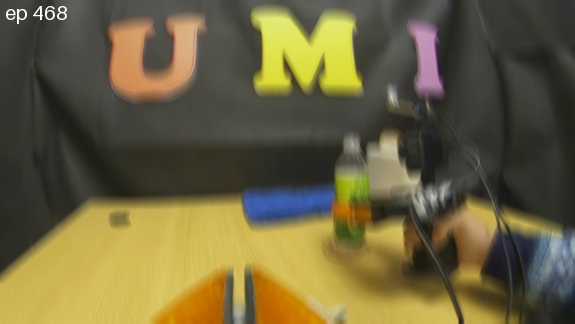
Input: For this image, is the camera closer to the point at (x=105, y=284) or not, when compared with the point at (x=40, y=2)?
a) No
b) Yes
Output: b
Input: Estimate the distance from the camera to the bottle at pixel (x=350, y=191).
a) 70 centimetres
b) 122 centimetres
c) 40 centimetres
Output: c
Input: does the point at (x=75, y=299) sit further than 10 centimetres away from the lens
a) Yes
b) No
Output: a
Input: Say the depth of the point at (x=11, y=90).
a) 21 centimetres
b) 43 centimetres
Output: b
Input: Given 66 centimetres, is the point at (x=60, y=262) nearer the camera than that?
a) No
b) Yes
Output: b
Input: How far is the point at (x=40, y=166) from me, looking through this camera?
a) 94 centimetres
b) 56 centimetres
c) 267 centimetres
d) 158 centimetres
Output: b
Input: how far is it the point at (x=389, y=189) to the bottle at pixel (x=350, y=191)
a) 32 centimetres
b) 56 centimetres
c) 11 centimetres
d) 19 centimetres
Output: a
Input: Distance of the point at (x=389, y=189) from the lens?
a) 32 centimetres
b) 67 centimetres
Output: b
